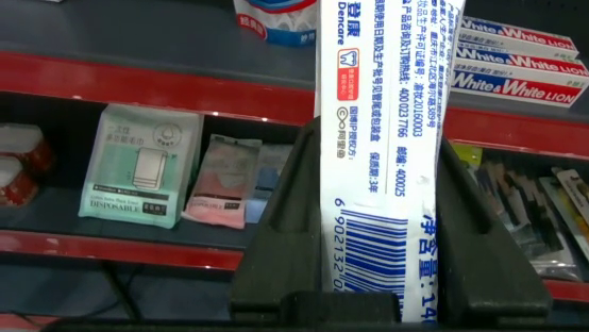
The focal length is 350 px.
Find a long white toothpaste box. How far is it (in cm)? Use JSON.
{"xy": [500, 72], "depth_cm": 37.3}
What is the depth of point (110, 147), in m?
0.675
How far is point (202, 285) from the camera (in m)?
0.991
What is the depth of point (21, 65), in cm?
35.2
